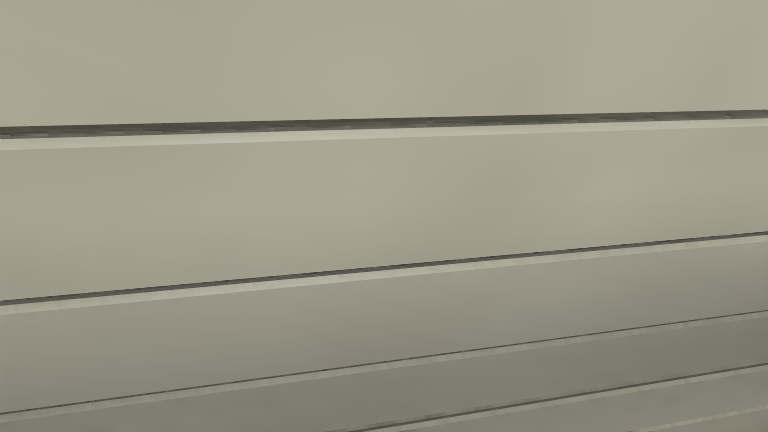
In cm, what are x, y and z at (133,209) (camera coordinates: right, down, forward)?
(-12.6, -0.3, 22.2)

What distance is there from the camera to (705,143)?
27.3 cm

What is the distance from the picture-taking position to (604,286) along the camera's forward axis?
1.114 feet

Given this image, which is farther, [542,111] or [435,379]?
[435,379]

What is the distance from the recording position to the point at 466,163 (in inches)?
9.67

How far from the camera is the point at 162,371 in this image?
0.296 m

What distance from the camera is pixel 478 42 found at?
0.677 ft

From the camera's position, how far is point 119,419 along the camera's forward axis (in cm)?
31.7

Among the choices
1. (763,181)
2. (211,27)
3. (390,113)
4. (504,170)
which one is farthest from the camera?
(763,181)

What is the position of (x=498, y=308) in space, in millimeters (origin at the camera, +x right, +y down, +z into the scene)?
(85, 69, 329)

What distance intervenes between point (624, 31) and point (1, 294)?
350 millimetres

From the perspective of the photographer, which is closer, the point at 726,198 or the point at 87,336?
the point at 87,336

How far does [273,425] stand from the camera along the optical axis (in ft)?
1.186

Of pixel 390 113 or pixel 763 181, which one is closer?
pixel 390 113

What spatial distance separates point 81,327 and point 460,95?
0.254m

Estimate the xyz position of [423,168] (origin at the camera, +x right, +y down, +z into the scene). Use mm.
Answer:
(22, -26, 242)

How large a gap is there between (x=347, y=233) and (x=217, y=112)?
98 millimetres

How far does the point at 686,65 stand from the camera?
0.237 m

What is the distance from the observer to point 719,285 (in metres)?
0.371

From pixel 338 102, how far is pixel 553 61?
0.109m

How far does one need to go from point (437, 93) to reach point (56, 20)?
6.29 inches

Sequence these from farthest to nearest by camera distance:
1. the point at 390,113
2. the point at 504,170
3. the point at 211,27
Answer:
the point at 504,170 → the point at 390,113 → the point at 211,27

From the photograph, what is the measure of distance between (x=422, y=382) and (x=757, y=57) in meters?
0.311
